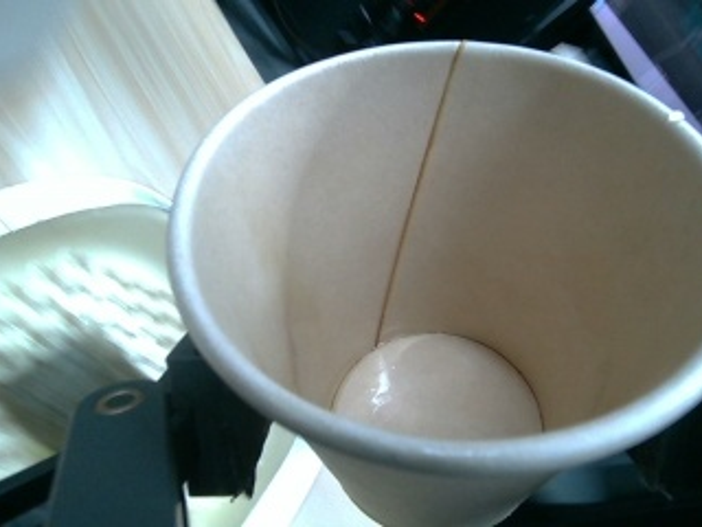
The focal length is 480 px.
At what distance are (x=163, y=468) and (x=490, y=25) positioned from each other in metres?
1.800

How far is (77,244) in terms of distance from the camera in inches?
7.46

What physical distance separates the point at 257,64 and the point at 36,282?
156.7 centimetres

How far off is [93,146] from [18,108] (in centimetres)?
4.5

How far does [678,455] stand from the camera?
0.067 meters

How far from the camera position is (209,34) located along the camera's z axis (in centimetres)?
48.1

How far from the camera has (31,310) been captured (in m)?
0.176

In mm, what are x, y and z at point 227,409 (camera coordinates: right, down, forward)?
(-18, 21, 71)

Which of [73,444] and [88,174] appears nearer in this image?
[73,444]

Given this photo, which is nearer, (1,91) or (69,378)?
(69,378)

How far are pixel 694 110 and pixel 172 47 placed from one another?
66.98 inches

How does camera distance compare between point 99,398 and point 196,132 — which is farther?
point 196,132

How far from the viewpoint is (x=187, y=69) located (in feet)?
1.442

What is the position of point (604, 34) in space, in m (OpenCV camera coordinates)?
(0.865, -0.783, 1.552)

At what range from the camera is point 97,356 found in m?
0.186

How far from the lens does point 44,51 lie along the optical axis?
353 millimetres

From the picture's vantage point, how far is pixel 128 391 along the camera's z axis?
69 millimetres

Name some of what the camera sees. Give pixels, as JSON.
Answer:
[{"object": "paper cup", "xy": [463, 286]}]
